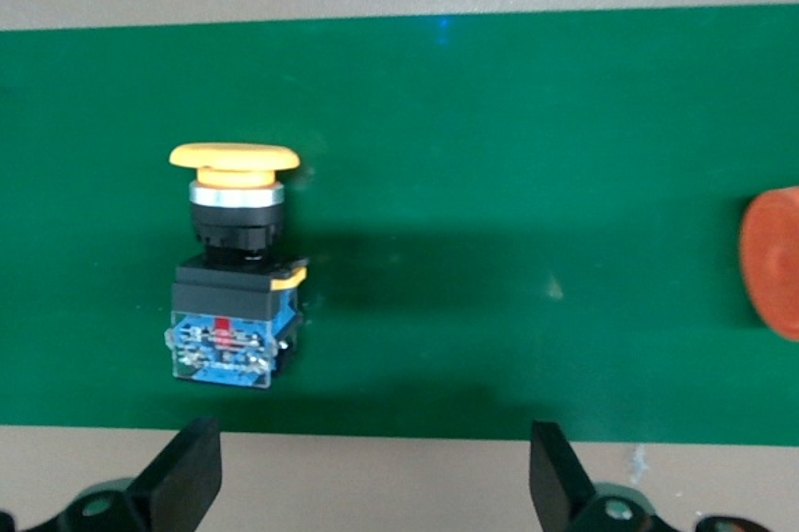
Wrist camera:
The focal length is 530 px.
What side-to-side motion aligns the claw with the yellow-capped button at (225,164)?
From here, 1.9 inches to the left.
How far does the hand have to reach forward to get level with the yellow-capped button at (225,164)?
The yellow-capped button at (225,164) is 0.4 inches ahead.
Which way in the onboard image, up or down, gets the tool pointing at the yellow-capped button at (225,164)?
The answer is up.
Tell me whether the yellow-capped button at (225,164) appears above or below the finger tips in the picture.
In the picture, the yellow-capped button at (225,164) is above the finger tips.
